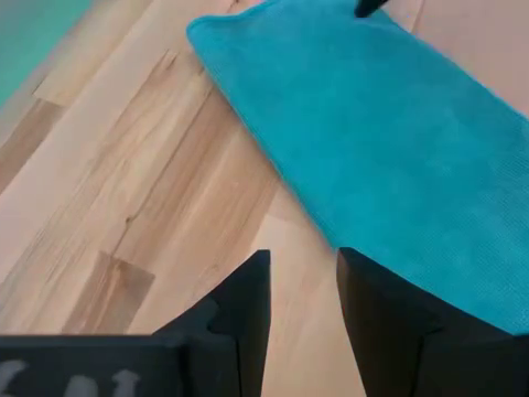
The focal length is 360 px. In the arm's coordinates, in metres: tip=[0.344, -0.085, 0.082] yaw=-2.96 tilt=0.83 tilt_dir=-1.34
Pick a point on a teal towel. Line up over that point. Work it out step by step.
Teal towel: at (433, 182)
Going straight down, the gripper lands at: (298, 316)
Gap right in the picture ≈ 0.083 m
Gap up in the picture ≈ 0.074 m
Picture right, in the arm's axes = (cos(yaw), sin(yaw)) = (cos(-2.96), sin(-2.96)) = (-0.984, -0.181)
Picture up, in the arm's axes = (-sin(yaw), cos(yaw)) = (0.181, -0.984)
Move = gap right × picture right + gap up × picture up = 0.083 × (-0.984, -0.181) + 0.074 × (0.181, -0.984) = (-0.068, -0.088) m
Goal = tip + move = (0.344, -0.085) + (-0.068, -0.088) = (0.276, -0.173) m
Length of the move = √((-0.068)² + (-0.088)²) = 0.111 m
Lined up to begin with (within 0.02 m)? 0.111 ≥ 0.02, so no
